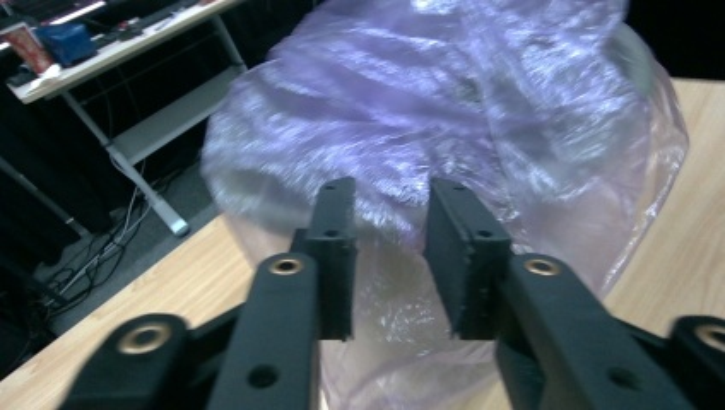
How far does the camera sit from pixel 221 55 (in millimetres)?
1981

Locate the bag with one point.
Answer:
(445, 110)

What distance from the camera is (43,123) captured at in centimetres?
156.3

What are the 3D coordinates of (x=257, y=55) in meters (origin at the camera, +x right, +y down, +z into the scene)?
(-0.549, -0.783, 1.933)

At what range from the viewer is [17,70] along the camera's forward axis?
49.86 inches

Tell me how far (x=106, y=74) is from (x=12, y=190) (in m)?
0.634

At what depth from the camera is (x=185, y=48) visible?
187.8cm

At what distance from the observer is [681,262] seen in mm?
283

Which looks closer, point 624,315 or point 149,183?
point 624,315

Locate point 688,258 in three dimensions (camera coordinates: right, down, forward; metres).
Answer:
(0.252, 0.041, 0.284)

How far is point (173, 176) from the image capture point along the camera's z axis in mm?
1999

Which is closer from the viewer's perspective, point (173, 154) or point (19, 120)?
point (19, 120)

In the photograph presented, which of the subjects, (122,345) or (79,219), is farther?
(79,219)

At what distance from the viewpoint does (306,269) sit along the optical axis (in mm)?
74

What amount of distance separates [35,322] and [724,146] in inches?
72.80

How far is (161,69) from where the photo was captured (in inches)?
71.85

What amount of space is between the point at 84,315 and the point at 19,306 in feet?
0.643

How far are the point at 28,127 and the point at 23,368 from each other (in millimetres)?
1580
